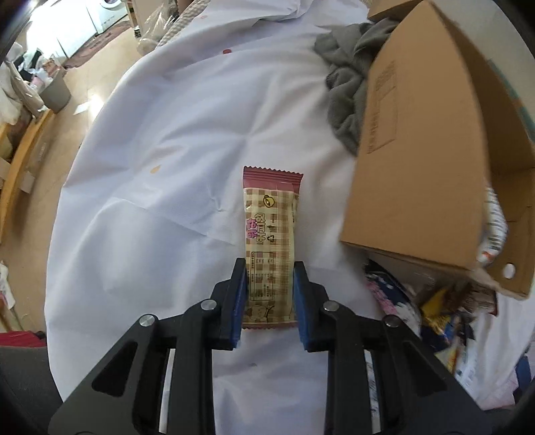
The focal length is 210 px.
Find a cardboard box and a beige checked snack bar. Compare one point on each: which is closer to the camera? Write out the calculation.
Cardboard box: at (418, 161), depth ≈ 7.0 cm
Beige checked snack bar: at (271, 234), depth ≈ 11.8 cm
Depths: 7.0 < 11.8
Closer: cardboard box
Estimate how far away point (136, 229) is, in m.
0.12
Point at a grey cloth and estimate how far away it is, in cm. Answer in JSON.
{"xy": [348, 77], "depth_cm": 15.2}
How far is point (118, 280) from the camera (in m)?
0.11
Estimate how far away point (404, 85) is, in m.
0.08
